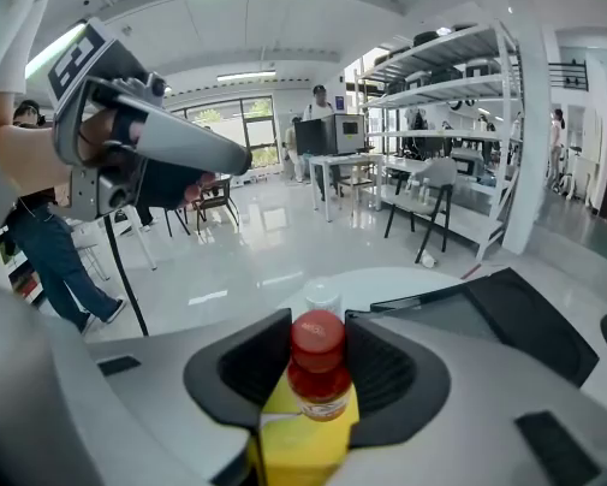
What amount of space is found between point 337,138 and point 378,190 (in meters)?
0.884

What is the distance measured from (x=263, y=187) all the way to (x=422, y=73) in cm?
399.5

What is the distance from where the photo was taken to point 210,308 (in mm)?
1299

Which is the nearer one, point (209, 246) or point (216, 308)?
point (216, 308)

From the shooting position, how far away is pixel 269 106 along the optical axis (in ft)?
14.449

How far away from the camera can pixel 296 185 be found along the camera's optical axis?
4.172 m

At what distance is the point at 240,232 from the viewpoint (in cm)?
235.0

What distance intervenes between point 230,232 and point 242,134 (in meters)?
3.919

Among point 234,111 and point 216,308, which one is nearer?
point 216,308

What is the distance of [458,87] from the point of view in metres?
0.924

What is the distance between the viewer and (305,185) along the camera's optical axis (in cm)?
407.7

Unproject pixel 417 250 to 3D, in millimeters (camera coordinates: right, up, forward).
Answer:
(1059, -95, 1514)

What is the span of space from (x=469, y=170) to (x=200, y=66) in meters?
4.474

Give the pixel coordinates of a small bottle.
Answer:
(319, 379)

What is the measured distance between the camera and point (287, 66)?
123.05 inches

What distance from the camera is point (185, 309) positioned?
4.230ft

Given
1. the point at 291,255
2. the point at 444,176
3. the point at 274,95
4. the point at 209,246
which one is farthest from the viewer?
the point at 274,95

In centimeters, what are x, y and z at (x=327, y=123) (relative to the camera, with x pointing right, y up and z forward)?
(27.5, 143.0, 187.8)
